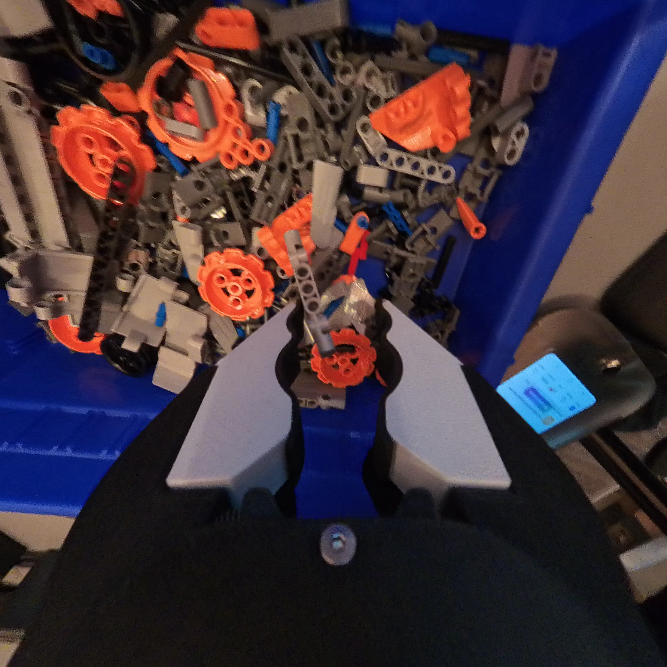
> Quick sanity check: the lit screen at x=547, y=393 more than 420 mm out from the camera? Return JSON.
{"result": false}
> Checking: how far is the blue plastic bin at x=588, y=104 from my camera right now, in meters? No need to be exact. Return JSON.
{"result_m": 0.10}
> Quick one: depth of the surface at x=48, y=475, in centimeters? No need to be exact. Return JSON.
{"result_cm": 14}
